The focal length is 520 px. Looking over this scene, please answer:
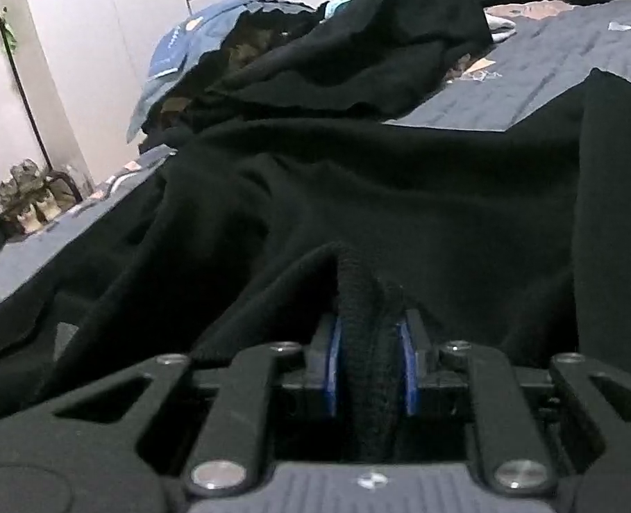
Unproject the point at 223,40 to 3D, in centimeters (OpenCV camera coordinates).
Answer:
(-23.0, -50.5, 113.6)

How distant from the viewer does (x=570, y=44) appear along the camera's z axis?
2.657ft

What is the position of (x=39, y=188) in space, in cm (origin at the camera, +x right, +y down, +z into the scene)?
(-122.9, -26.7, 202.6)

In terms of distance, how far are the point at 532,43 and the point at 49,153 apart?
6.836 ft

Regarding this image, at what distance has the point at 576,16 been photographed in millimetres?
979

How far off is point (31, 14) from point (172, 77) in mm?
1024

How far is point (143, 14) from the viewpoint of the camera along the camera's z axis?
2.027 metres

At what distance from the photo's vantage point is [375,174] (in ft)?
1.444

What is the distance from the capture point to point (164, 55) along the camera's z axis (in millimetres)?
1255

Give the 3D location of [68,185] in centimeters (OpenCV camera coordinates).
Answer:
(-108.6, -27.9, 204.8)

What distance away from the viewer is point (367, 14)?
77.1cm

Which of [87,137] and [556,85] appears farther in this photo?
[87,137]

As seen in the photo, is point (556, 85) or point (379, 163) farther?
point (556, 85)

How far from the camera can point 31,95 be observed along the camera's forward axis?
196.0 centimetres

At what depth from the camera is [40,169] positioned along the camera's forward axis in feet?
7.131

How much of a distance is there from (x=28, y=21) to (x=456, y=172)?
200.3 centimetres

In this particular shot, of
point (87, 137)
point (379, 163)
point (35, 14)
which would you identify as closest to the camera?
point (379, 163)

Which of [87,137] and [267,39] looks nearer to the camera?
[267,39]

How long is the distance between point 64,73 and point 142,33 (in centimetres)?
42.4

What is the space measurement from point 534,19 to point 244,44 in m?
0.722

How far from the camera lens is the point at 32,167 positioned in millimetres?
2020

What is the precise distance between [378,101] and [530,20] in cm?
59.9

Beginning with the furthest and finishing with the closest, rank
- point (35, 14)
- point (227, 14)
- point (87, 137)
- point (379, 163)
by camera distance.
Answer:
point (87, 137), point (35, 14), point (227, 14), point (379, 163)
